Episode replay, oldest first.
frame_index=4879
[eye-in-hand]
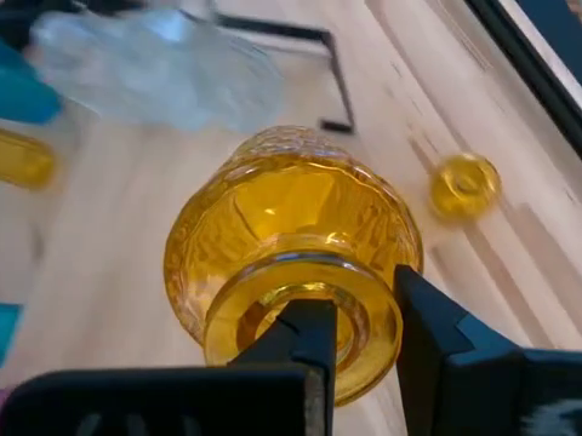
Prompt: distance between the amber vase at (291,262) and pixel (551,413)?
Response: Measured in 3D, the distance from the amber vase at (291,262) to pixel (551,413) is 5.4 cm.

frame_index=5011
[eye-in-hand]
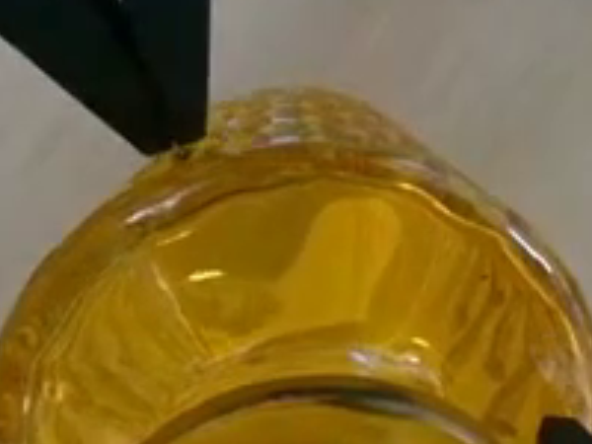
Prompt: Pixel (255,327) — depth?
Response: The distance between the camera and pixel (255,327) comes out to 10.0 cm.

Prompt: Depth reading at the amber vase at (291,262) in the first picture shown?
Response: The camera depth at the amber vase at (291,262) in the first picture shown is 8.2 cm.

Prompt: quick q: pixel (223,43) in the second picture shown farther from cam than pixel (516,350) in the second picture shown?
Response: yep

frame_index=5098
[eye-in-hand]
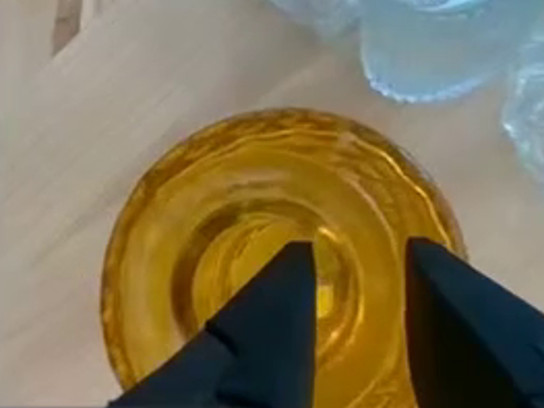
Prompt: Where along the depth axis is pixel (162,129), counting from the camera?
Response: The depth of pixel (162,129) is 21.9 cm.

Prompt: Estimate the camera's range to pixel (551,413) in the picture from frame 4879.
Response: Relative to the camera, pixel (551,413) in the picture from frame 4879 sits at a depth of 3.6 cm.

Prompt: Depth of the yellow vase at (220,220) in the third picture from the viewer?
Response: Relative to the camera, the yellow vase at (220,220) in the third picture sits at a depth of 12.3 cm.

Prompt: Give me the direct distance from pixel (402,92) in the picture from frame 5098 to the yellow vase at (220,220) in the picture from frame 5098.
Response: The real-world distance between pixel (402,92) in the picture from frame 5098 and the yellow vase at (220,220) in the picture from frame 5098 is approximately 10.2 cm.

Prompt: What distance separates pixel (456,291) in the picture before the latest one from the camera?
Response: The distance between the lens and pixel (456,291) in the picture before the latest one is 10.2 cm.

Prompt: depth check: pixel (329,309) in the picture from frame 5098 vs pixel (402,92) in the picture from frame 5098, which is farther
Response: Comparing pixel (402,92) in the picture from frame 5098 and pixel (329,309) in the picture from frame 5098, the more distant object is pixel (402,92) in the picture from frame 5098.

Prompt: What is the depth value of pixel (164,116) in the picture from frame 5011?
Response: From where the picture was taken, pixel (164,116) in the picture from frame 5011 is about 11.6 cm away.

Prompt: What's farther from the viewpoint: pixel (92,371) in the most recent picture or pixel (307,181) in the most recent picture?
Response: When pixel (92,371) in the most recent picture and pixel (307,181) in the most recent picture are compared by camera distance, the farther is pixel (92,371) in the most recent picture.

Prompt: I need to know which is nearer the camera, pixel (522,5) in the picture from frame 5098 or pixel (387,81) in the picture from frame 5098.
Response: Of pixel (522,5) in the picture from frame 5098 and pixel (387,81) in the picture from frame 5098, the shallower in depth is pixel (522,5) in the picture from frame 5098.

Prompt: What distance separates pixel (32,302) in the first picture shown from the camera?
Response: The depth of pixel (32,302) in the first picture shown is 34.2 cm.

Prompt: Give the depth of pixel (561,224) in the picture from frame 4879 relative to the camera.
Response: Measured from the camera, pixel (561,224) in the picture from frame 4879 is 37.4 cm away.

